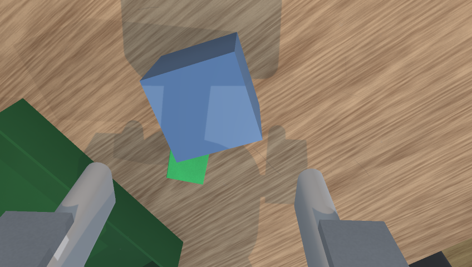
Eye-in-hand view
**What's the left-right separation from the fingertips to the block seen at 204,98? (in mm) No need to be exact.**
5 millimeters left

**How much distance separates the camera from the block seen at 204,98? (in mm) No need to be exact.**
191 millimeters

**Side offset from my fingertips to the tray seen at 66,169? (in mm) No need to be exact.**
108 millimeters left

